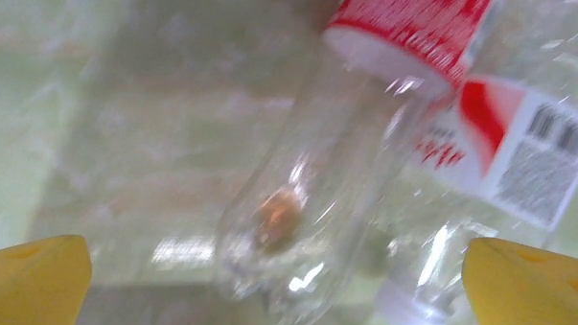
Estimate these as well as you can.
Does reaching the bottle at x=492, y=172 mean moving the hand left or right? right
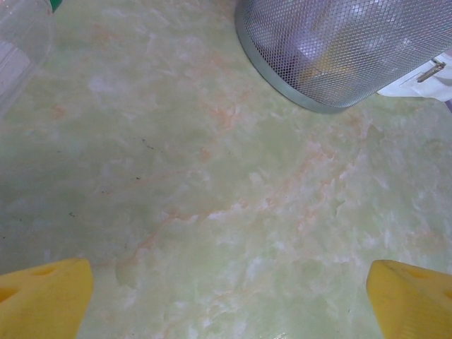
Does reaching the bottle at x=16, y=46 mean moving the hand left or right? left
